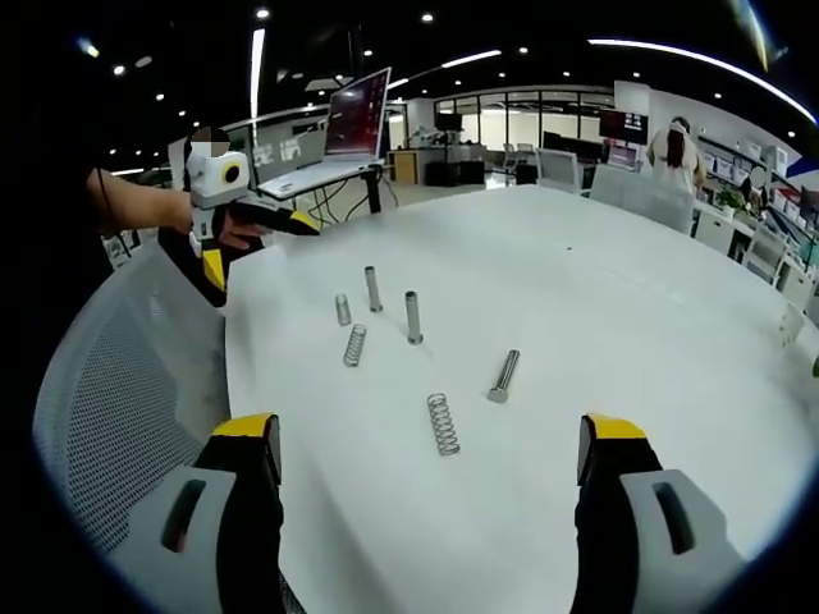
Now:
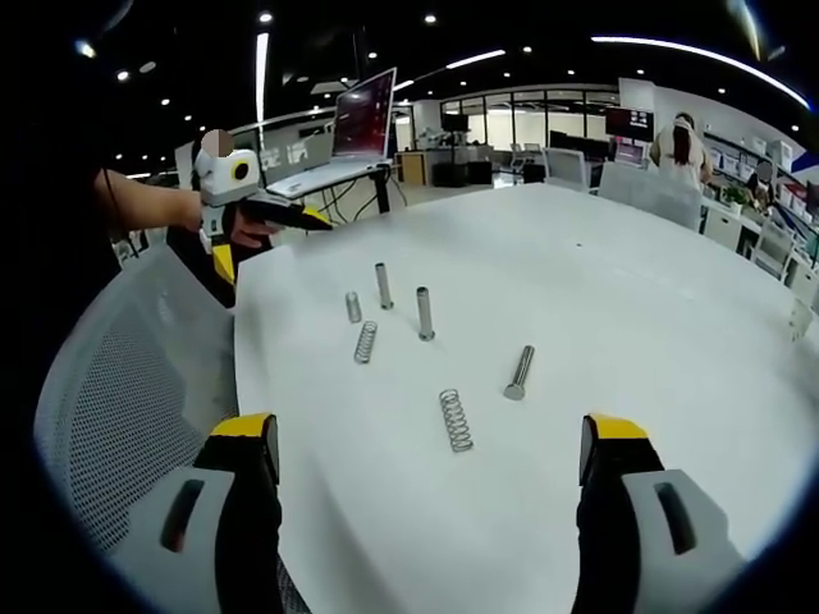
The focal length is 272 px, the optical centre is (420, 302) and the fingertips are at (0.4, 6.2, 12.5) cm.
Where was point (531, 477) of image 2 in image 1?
[518, 481]
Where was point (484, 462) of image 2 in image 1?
[472, 465]
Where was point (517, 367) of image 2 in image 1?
[501, 371]
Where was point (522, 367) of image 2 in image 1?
[506, 371]
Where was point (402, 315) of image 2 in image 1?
[391, 318]
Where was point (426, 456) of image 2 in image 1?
[417, 459]
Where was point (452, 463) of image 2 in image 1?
[441, 466]
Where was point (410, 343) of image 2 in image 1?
[398, 347]
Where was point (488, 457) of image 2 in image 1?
[475, 460]
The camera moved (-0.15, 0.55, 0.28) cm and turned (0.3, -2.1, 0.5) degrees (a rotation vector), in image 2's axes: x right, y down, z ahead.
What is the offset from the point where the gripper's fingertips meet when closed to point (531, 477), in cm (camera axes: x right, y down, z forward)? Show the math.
In image 1: (518, 481)
Lens distortion: too large to triangulate
Depth ≈ 14.6 cm
Right of the camera ≈ 7.6 cm
Down from the camera ≈ 12.0 cm
From the fingertips = (right, down, depth) - fingertips = (7.6, 12.0, 14.6) - (0.4, 6.2, 12.5) = (7.2, 5.8, 2.1) cm
Between the fingers? no
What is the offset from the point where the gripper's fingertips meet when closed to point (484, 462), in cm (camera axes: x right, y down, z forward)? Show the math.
In image 1: (472, 465)
Lens distortion: too large to triangulate
Depth ≈ 16.3 cm
Right of the camera ≈ 4.4 cm
Down from the camera ≈ 11.2 cm
From the fingertips = (right, down, depth) - fingertips = (4.4, 11.2, 16.3) - (0.4, 6.2, 12.5) = (4.0, 5.0, 3.8) cm
Between the fingers? no
